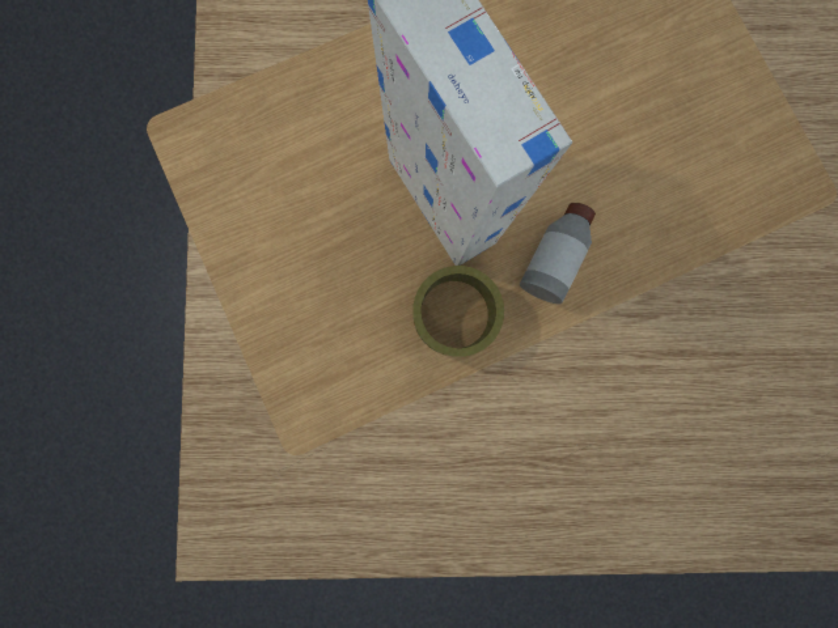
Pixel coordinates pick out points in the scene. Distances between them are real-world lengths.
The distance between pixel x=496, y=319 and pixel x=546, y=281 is 64 millimetres.
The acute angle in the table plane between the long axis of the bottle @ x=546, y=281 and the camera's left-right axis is 63 deg.
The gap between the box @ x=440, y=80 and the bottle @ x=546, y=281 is 41 millimetres.
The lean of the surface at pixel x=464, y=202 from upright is 0 deg.
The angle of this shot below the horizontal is 85 deg.
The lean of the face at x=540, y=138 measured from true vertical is 90 deg.
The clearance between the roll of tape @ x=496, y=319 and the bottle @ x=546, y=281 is 30 millimetres.
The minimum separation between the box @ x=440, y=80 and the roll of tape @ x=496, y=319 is 8 millimetres.
